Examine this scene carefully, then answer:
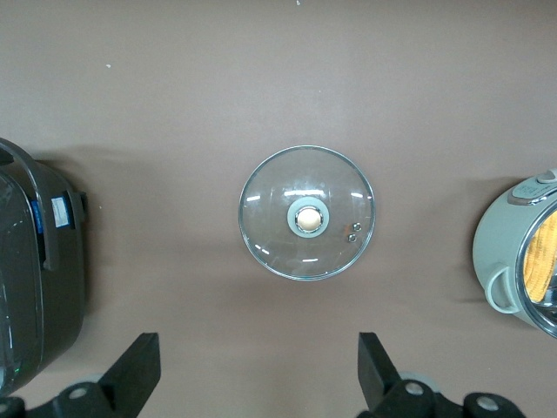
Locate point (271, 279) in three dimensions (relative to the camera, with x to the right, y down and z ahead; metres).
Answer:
(-0.018, 0.120, 0.612)

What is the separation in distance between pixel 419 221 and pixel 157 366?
1.745ft

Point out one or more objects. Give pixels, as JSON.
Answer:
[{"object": "glass lid", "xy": [306, 223]}]

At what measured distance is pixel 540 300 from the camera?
1.685 ft

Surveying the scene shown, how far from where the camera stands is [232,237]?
0.602 m

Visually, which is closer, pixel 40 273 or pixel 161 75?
pixel 40 273

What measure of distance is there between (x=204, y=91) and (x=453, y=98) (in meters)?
0.417

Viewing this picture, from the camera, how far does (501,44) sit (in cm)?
54.2

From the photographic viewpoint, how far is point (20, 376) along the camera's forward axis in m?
0.470

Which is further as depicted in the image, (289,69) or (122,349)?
(122,349)

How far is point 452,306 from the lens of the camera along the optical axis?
0.611m

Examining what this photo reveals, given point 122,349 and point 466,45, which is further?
point 122,349

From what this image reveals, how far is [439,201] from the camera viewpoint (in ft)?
1.915

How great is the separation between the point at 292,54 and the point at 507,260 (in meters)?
0.463

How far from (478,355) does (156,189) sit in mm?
664

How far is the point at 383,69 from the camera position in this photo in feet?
1.813

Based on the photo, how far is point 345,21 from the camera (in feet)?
1.781

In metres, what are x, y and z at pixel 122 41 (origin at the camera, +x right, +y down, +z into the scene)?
(-0.264, -0.285, 0.556)
